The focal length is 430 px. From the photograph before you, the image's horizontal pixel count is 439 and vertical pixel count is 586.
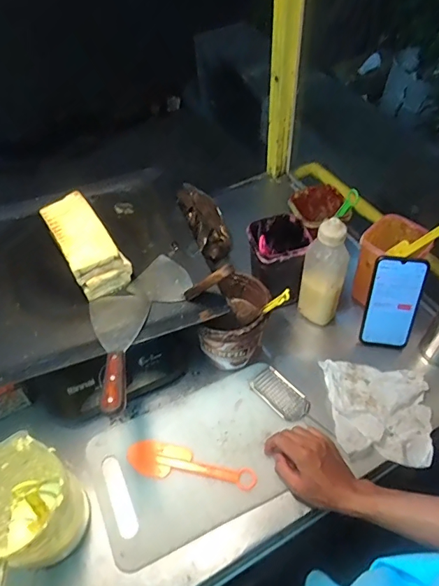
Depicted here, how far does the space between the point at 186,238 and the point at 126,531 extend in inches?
17.77

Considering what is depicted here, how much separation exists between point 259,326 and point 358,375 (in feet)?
0.641

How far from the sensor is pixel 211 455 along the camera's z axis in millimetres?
653

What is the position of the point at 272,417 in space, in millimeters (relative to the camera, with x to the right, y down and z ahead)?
(83, 196, 681)

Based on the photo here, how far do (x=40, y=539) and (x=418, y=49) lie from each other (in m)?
2.501

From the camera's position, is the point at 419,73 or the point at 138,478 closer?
the point at 138,478

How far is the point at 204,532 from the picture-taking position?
0.597m

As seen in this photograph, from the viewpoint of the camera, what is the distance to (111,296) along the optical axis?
0.677 meters

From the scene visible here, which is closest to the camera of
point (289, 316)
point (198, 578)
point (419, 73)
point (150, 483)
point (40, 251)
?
point (198, 578)

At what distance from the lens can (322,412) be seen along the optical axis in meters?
0.684

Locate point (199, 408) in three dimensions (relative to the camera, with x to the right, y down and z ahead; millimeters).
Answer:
(-33, 190, 711)

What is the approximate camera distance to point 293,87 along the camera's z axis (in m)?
0.915

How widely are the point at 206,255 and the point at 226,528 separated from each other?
1.653 feet

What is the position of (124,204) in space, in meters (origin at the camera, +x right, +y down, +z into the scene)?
(-0.179, -0.166, 0.814)

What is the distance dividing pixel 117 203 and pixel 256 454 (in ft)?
1.664

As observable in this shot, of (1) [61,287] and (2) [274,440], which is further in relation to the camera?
(1) [61,287]

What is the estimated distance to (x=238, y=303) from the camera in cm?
75.4

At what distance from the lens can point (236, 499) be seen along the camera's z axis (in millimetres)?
616

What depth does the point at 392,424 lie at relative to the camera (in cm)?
66.8

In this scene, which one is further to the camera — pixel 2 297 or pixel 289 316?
pixel 289 316

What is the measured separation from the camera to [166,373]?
0.725m

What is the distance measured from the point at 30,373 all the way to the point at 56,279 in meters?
0.166

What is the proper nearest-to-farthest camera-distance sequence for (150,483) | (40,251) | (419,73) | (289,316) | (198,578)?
(198,578) < (150,483) < (40,251) < (289,316) < (419,73)
